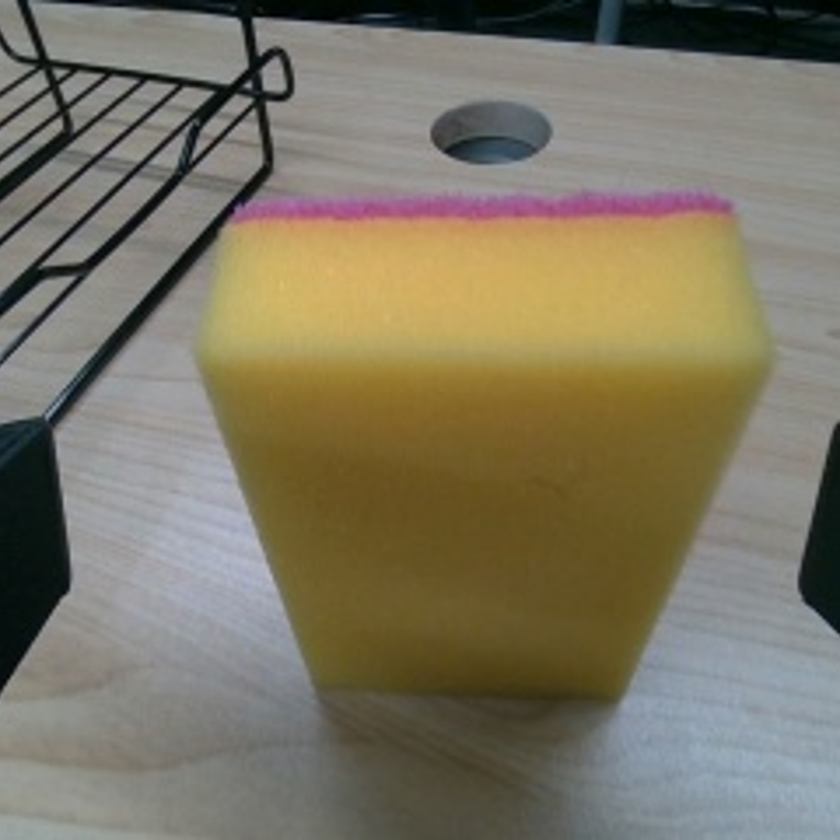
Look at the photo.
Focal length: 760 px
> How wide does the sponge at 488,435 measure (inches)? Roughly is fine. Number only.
3
